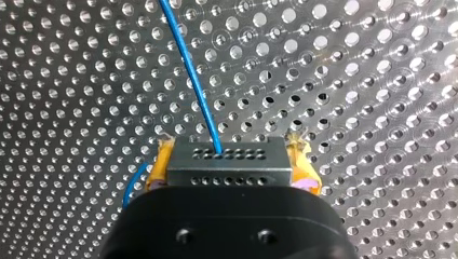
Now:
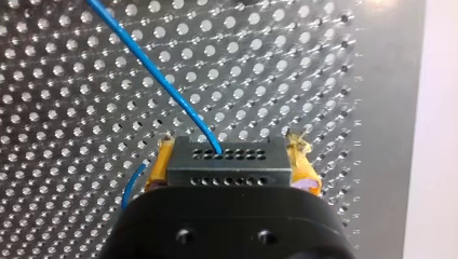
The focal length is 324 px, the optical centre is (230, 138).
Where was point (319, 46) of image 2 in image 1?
out of view
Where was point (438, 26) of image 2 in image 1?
out of view
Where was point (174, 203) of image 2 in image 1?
on the gripper
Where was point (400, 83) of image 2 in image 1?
out of view
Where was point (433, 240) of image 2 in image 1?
out of view
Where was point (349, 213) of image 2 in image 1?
out of view
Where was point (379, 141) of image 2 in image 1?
out of view
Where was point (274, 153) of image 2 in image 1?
on the gripper
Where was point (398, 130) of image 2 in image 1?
out of view
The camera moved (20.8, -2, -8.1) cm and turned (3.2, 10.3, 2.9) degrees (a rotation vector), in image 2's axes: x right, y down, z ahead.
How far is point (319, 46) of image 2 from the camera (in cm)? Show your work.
In image 1: out of view, so can't triangulate
Depth by eye ~ 30.0 cm
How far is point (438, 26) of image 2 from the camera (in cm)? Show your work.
In image 1: out of view, so can't triangulate
Depth by eye ~ 30.0 cm
